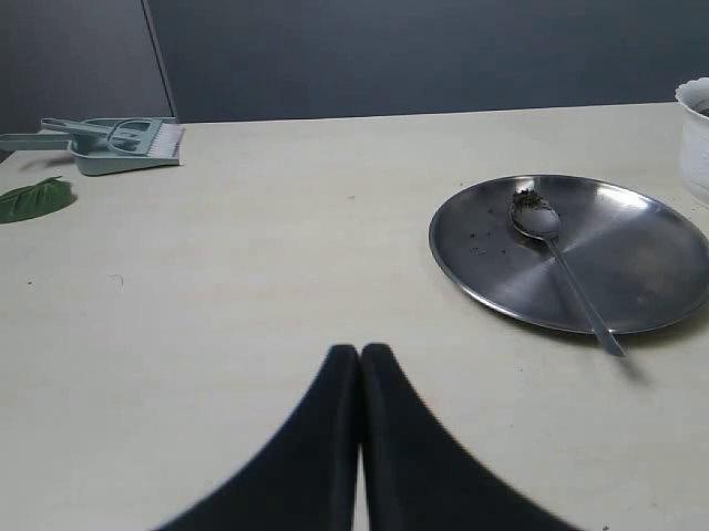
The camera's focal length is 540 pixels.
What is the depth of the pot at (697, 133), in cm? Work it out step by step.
Physical size ≈ 9.9 cm
Opposite edges: (691, 80), (691, 194)
Size in pixels = 194 - 80 = 114 px
Depth = focal length · physical size / size in pixels = 540 · 9.9 / 114 = 46.9 cm
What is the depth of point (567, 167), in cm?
54.0
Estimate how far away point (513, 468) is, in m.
0.284
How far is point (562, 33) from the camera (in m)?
0.898
